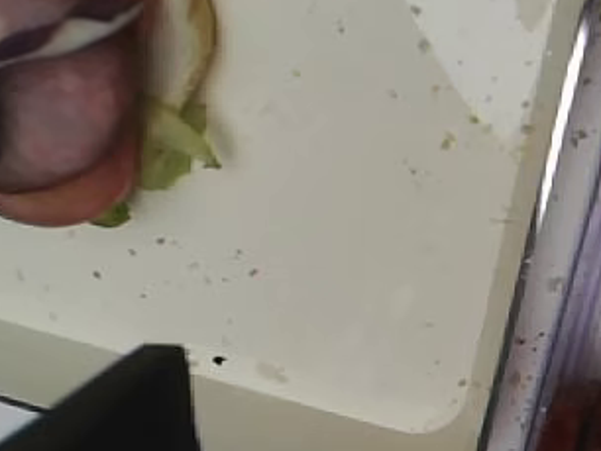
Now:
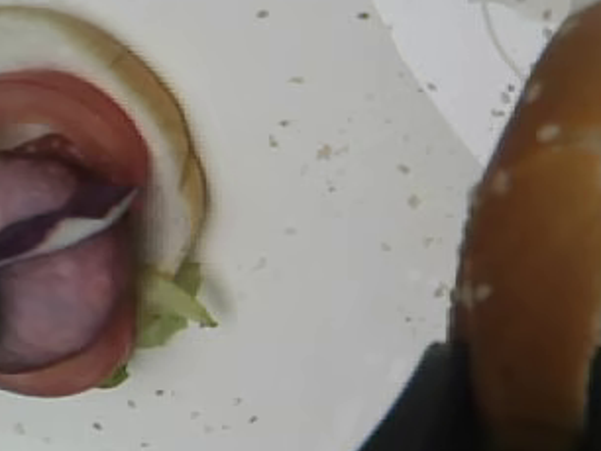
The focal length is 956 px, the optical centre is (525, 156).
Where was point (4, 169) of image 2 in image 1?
out of view
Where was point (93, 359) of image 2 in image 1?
[94, 187]
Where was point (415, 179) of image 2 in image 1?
[426, 21]
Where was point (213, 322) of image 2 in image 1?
[217, 163]
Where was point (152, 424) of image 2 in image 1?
[152, 274]
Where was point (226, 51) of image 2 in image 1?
out of view
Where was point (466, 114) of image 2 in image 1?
out of view
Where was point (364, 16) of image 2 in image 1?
out of view
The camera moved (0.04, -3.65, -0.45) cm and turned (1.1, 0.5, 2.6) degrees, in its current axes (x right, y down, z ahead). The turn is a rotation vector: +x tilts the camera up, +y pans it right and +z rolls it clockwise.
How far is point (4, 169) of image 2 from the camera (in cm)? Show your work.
In image 1: out of view, so can't triangulate
Depth by eye ≈ 24.1 cm
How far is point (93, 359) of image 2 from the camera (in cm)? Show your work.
In image 1: (94, 187)
Lens distortion: small
Corrected for the turn = (94, 187) rotated by (-1.1, -0.5, -2.6) degrees = (86, 225)
Shift in y = 225 − 359 = -134 px
Pixels from centre = 225 − 156 = 69 px
Depth = (focal length × move down − pixels from centre × move ahead) ÷ shift = (956 × (-3.65) − 69 × (-0.45)) ÷ (-134) = (-3489.4 − (-31.05)) ÷ (-134) = -3458.35 ÷ (-134) = 25.8 cm
